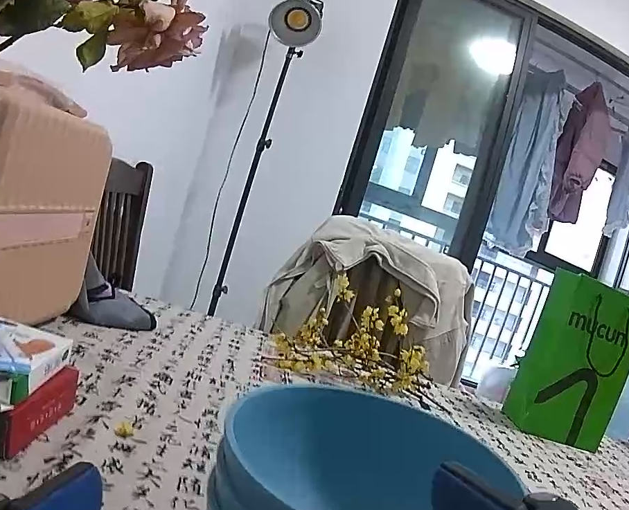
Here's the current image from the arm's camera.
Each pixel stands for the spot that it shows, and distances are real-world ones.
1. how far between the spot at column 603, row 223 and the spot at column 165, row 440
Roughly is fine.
398 cm
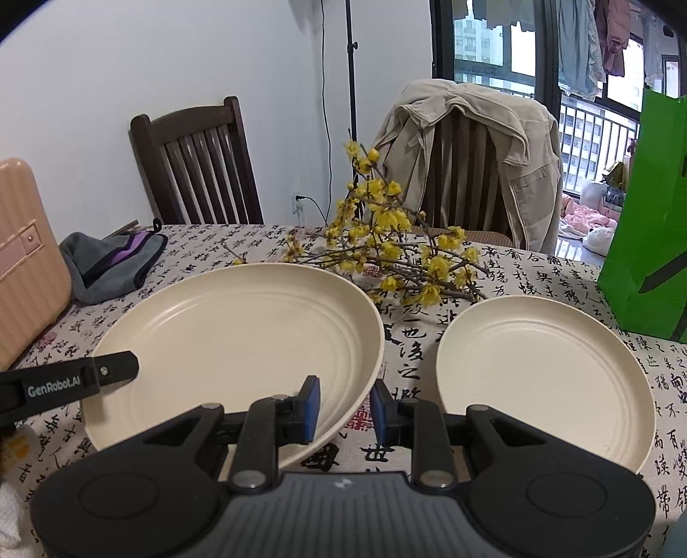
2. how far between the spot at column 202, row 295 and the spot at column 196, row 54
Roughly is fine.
88 cm
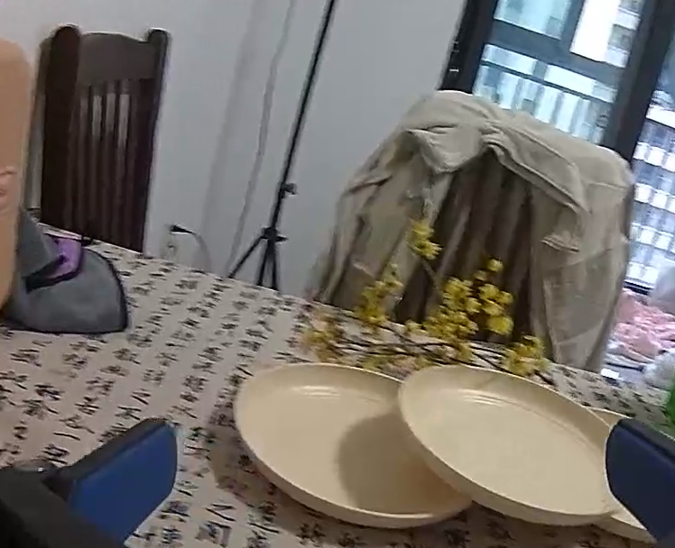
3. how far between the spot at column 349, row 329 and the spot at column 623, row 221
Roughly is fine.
88 cm
